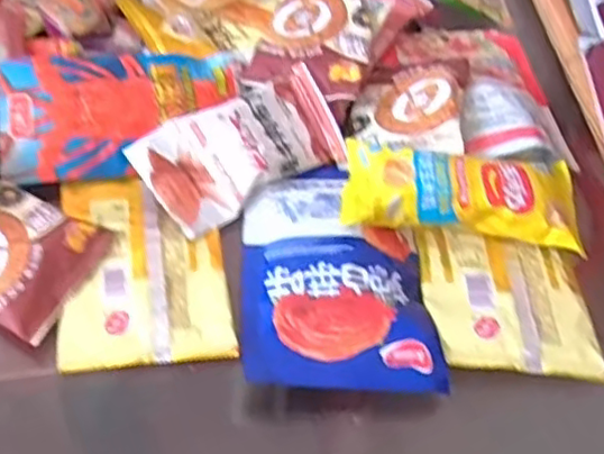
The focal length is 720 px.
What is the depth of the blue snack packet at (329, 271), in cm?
45.8
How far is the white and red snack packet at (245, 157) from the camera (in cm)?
50.3
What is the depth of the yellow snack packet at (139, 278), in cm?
45.6
